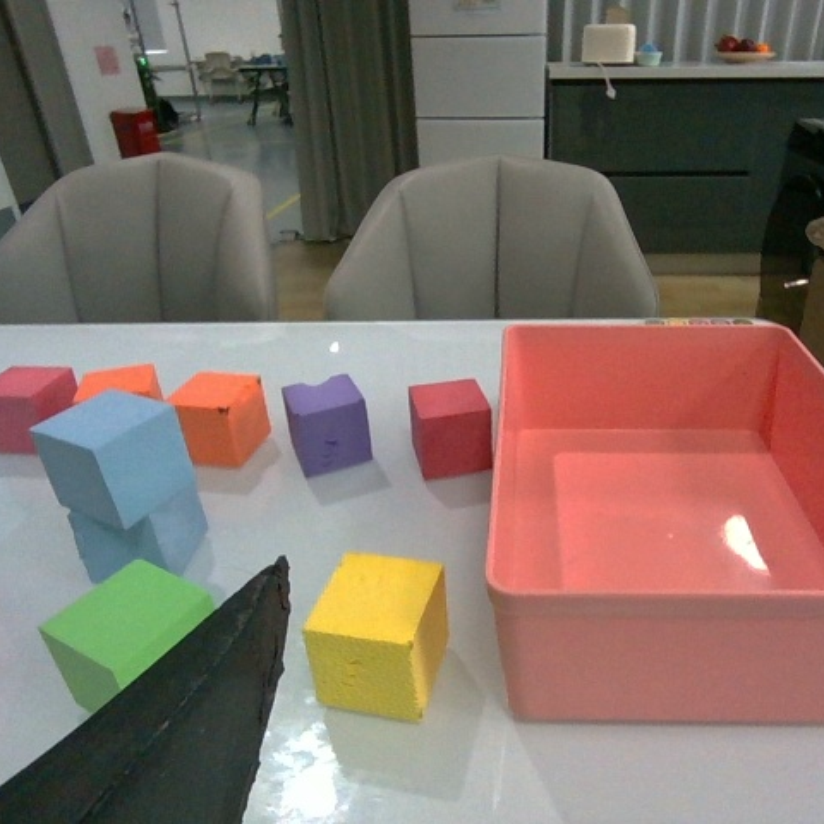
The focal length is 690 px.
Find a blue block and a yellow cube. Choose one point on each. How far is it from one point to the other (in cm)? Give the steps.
Blue block: pixel (115, 459), depth ≈ 41.1 cm
Yellow cube: pixel (378, 622), depth ≈ 35.3 cm
Gap across the image ≈ 18.7 cm
Depth gap = 41.1 − 35.3 = 5.8 cm
Distance = √(gap across the image² + depth gap²) = √(18.7² + 5.8²) = 19.6 cm
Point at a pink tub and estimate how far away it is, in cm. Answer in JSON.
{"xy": [696, 490], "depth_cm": 55.5}
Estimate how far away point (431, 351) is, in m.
0.802
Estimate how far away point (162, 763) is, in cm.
6.8
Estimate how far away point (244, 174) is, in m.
1.029
